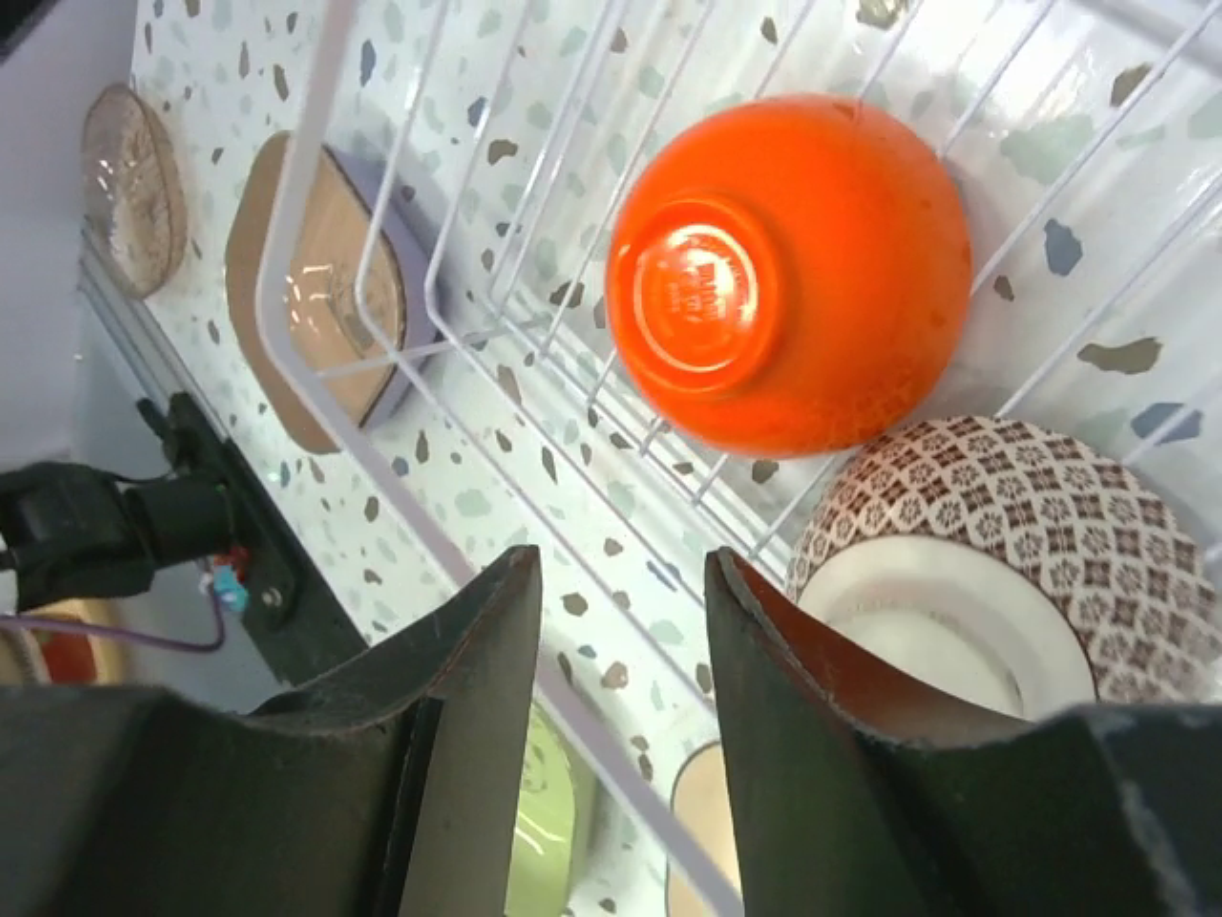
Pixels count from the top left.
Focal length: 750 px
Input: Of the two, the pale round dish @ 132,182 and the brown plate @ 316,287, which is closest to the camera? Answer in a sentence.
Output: The nearer to the camera, of the pale round dish @ 132,182 and the brown plate @ 316,287, is the brown plate.
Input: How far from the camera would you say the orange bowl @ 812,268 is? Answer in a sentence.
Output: In camera coordinates, the orange bowl @ 812,268 has a depth of 17.8 cm.
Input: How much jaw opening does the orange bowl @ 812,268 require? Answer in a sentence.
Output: Side to side, the width of the orange bowl @ 812,268 is about 10.0 cm.
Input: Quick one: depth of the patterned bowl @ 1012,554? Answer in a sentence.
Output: The patterned bowl @ 1012,554 lies at roughly 17.2 cm from the camera.
